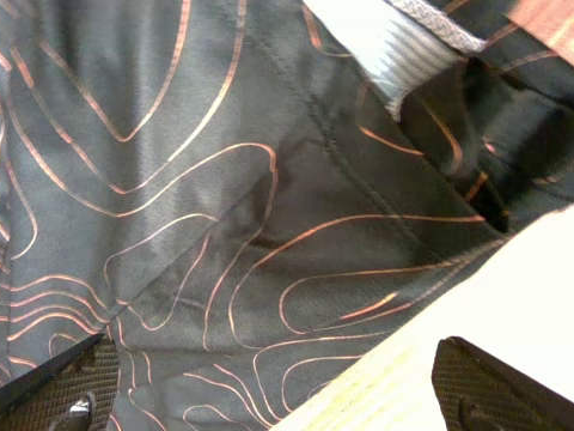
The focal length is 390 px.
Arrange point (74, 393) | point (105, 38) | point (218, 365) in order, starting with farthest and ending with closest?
point (218, 365) → point (105, 38) → point (74, 393)

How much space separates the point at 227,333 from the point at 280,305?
3.6cm

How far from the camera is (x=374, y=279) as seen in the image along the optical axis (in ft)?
0.482

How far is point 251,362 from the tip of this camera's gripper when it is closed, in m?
0.105

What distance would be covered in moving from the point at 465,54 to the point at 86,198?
0.504ft

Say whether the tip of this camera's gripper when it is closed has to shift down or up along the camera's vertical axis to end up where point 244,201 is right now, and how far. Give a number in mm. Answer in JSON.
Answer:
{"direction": "up", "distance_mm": 40}

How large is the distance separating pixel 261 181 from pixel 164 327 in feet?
0.335

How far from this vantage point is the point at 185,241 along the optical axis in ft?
0.538

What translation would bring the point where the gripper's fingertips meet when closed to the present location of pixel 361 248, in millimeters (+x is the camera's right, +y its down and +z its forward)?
(30, -23, 47)

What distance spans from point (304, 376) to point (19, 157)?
0.164 metres

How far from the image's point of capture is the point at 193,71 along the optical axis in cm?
12.6

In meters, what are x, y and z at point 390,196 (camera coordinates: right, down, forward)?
(0.034, -0.006, 0.129)

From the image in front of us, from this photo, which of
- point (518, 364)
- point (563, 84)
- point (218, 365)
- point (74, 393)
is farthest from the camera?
point (218, 365)

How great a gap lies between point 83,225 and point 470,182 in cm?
16.1

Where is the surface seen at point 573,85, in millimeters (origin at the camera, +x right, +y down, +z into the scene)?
(74, -33, 101)

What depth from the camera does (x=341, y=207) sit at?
137mm

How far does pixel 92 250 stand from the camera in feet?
0.600

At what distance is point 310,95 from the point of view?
120 millimetres

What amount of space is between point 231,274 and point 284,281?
0.024 metres

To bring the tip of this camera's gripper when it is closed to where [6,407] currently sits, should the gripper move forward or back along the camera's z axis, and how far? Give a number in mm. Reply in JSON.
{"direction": "back", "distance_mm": 37}

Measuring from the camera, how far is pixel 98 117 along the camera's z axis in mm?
145

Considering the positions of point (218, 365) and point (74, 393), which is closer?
point (74, 393)

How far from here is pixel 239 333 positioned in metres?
0.184

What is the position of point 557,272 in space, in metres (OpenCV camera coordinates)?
(0.088, 0.018, 0.128)

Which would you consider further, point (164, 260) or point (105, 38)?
point (164, 260)

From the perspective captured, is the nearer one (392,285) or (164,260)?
(392,285)

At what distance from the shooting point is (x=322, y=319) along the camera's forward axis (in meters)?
0.165
